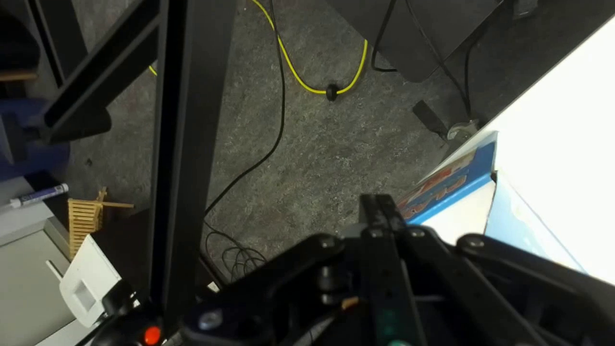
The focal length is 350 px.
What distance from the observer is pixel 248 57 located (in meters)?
1.57

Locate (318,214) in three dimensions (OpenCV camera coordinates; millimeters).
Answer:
(46, 196, 1671)

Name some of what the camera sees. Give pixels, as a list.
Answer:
- box (447, 185)

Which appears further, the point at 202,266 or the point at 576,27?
the point at 202,266

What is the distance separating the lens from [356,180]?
4.938 feet

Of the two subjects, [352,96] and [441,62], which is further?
[352,96]

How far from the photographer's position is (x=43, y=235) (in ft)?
10.14

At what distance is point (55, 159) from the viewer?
111.03 inches

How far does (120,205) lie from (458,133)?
2.32 m

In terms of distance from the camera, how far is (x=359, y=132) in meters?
1.42

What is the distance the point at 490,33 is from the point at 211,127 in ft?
3.89

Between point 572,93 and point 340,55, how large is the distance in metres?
1.08

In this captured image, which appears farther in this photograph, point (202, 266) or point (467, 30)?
point (202, 266)

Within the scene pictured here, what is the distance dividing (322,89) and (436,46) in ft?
3.36

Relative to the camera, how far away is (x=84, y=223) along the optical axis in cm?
276.3

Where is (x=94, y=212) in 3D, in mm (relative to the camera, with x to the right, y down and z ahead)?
(-1629, 300, 2683)

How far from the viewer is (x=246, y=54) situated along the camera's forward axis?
1.57 m

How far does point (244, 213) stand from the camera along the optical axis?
6.290 ft
